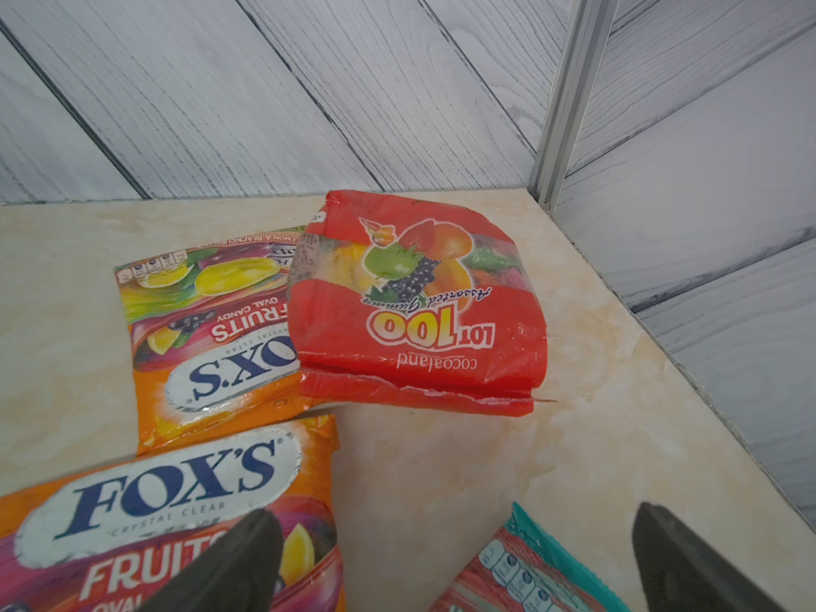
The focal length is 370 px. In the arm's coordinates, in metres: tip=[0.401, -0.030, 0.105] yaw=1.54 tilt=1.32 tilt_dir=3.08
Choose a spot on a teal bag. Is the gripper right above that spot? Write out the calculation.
Teal bag: at (528, 569)
Where the gripper would land: (435, 609)
Error right in the picture ≈ 0.039 m
Error up in the picture ≈ 0.012 m
Picture right, in the arm's axes = (cos(yaw), sin(yaw)) = (cos(1.54), sin(1.54)) = (0.031, 1.000)
Picture up, in the arm's axes = (-sin(yaw), cos(yaw)) = (-1.000, 0.031)
Move = error right × picture right + error up × picture up = 0.039 × (0.031, 1.000) + 0.012 × (-1.000, 0.031) = (-0.011, 0.039) m
Goal = tip + move = (0.401, -0.030) + (-0.011, 0.039) = (0.390, 0.009) m
Length of the move = √((-0.011)² + 0.039²) = 0.041 m
Lined up (within 0.02 m)? 0.041 ≥ 0.02, so no
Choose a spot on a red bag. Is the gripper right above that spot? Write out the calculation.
Red bag: at (417, 317)
Where the gripper would land: (435, 609)
Error right in the picture ≈ -0.018 m
Error up in the picture ≈ 0.101 m
Picture right, in the arm's axes = (cos(yaw), sin(yaw)) = (cos(1.54), sin(1.54)) = (0.031, 1.000)
Picture up, in the arm's axes = (-sin(yaw), cos(yaw)) = (-1.000, 0.031)
Move = error right × picture right + error up × picture up = -0.018 × (0.031, 1.000) + 0.101 × (-1.000, 0.031) = (-0.102, -0.015) m
Goal = tip + move = (0.401, -0.030) + (-0.102, -0.015) = (0.299, -0.045) m
Length of the move = √((-0.102)² + (-0.015)²) = 0.103 m
Lined up (within 0.02 m)? 0.103 ≥ 0.02, so no
